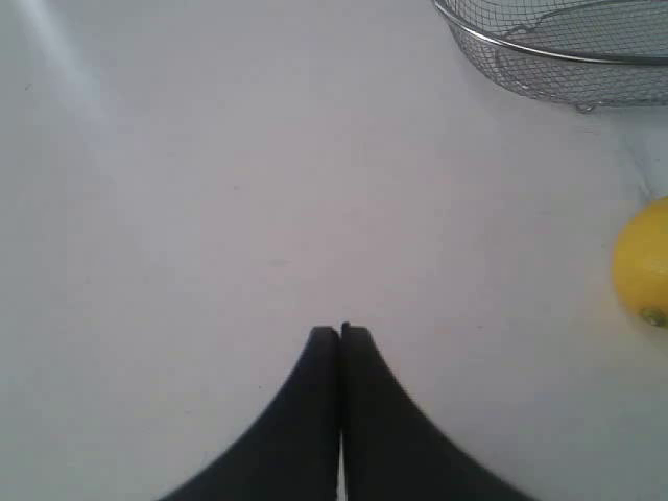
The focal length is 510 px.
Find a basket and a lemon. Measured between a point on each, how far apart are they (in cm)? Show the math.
Basket: at (582, 54), depth ≈ 26.4 cm
Lemon: at (641, 249), depth ≈ 20.8 cm
Gap across the image ≈ 9.7 cm
Depth gap = 26.4 − 20.8 = 5.6 cm
Straight-line distance = √(gap across the image² + depth gap²) = √(9.7² + 5.6²) = 11.2 cm
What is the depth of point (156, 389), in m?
0.230
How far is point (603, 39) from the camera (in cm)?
39.4
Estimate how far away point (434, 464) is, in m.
0.066
